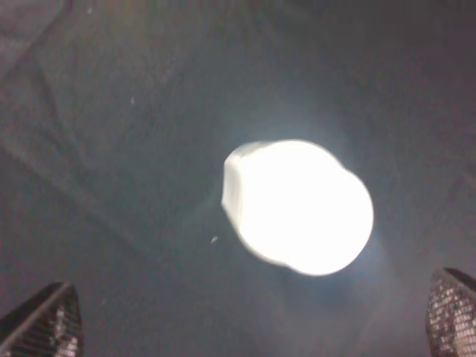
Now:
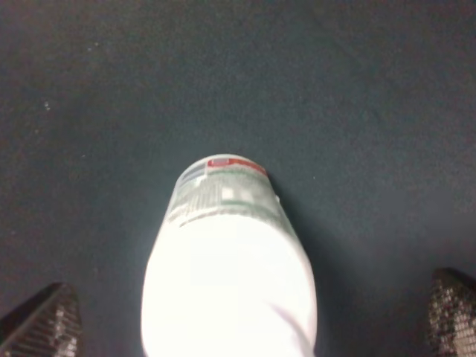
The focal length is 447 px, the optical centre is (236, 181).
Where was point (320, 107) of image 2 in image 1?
[327, 110]
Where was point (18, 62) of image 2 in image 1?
[116, 68]
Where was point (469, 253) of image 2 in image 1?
[438, 227]
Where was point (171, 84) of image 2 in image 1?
[222, 89]
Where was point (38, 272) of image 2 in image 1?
[112, 229]
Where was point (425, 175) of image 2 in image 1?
[403, 164]
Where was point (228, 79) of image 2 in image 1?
[263, 88]
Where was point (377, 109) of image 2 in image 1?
[367, 114]
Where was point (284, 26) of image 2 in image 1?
[302, 53]
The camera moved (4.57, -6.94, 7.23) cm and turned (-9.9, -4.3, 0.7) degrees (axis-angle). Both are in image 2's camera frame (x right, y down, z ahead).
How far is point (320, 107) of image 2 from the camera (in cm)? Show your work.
In image 1: (327, 110)
Lens distortion: small
With the camera's turn undone = (327, 110) rotated by (9.9, 4.3, -0.7) degrees = (366, 24)
Disparity in y = 24 - 107 = -83 px
Pixels from centre = 24 - 181 = -157 px
Depth = (focal length · move down - pixels from centre · move ahead) / disparity = (447 · (-6.94) - (-157) · 7.23) / (-83) = (-3102.18 - (-1135.11)) / (-83) = -1967.07 / (-83) = 23.7 cm
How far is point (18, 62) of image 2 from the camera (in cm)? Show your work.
In image 1: (116, 68)
Lens distortion: small
With the camera's turn undone = (116, 68) rotated by (9.9, 4.3, -0.7) degrees = (143, -15)
Disparity in x = 143 - 18 = 125 px
Pixels from centre = 143 - 236 = -93 px
Depth = (focal length · move right - pixels from centre · move ahead) / disparity = (447 · 4.57 - (-93) · 7.23) / 125 = (2042.79 - (-672.39)) / 125 = 2715.18 / 125 = 21.7 cm
